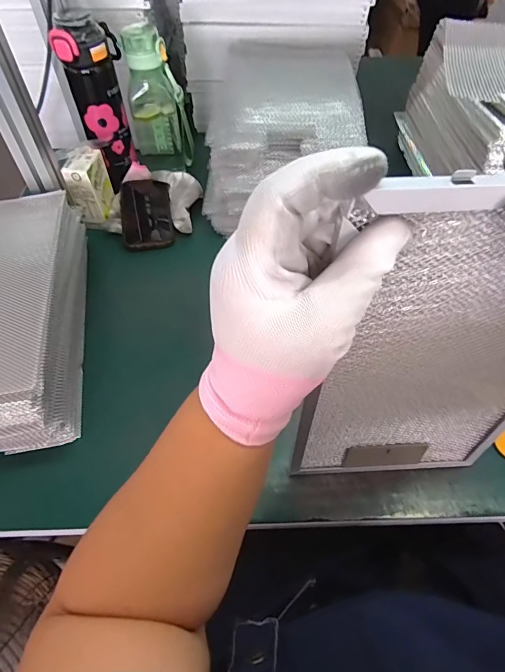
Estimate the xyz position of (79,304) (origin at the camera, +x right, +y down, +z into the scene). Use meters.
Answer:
(-0.240, -0.043, 0.566)

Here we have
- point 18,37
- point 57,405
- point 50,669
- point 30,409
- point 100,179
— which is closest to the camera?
point 50,669

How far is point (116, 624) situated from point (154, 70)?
731 millimetres

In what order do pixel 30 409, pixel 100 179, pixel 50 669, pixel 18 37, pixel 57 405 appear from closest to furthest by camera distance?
1. pixel 50 669
2. pixel 30 409
3. pixel 57 405
4. pixel 100 179
5. pixel 18 37

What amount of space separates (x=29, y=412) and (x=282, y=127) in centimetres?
48.0

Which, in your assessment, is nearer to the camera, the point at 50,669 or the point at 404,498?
the point at 50,669

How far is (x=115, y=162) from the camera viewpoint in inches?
27.99

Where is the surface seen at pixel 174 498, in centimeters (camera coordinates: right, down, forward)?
(-4.7, 9.9, 24.0)

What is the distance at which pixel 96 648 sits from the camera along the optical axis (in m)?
0.230

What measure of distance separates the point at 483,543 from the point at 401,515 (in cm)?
17.7

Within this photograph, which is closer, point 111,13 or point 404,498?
point 404,498

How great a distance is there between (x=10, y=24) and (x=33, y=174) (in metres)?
0.365

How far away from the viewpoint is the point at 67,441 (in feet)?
1.501

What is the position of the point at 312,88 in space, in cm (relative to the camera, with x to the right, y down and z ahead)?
(9.4, -38.3, 63.5)

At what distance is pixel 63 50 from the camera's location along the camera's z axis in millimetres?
581

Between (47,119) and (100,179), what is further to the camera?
(47,119)

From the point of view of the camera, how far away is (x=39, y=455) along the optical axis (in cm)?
51.5

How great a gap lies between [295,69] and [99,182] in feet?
1.209

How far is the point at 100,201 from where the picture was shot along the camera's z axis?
0.667 m

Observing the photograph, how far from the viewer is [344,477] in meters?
0.440

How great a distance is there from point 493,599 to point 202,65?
0.958m

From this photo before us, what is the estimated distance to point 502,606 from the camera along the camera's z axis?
0.432 meters

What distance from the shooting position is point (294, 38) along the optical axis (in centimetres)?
77.2
